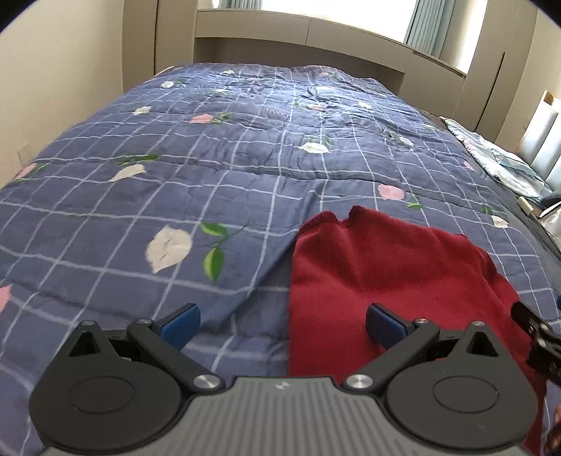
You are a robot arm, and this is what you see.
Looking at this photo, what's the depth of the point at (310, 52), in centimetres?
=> 136.0
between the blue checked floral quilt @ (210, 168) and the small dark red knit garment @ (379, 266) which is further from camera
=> blue checked floral quilt
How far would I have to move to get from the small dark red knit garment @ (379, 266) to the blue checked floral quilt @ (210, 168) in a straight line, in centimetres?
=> 24.5
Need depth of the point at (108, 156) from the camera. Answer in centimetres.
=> 31.7
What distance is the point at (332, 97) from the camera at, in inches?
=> 26.9
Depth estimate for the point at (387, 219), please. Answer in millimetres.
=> 234
